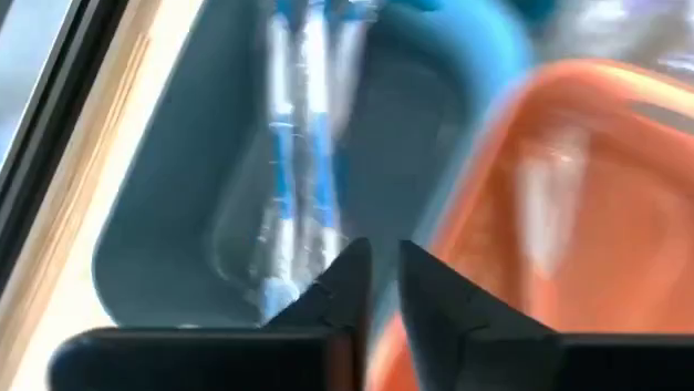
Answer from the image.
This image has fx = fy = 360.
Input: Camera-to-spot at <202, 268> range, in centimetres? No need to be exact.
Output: 23 cm
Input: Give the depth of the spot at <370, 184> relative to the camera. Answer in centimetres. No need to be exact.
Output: 22 cm
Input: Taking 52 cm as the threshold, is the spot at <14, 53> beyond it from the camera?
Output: no
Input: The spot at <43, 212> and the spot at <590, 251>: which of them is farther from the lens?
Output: the spot at <43, 212>
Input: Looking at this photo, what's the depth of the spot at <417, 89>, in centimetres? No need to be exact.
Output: 22 cm
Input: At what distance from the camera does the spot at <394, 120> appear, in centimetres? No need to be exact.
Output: 22 cm
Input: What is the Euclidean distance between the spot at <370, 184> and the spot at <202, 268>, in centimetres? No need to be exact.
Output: 12 cm
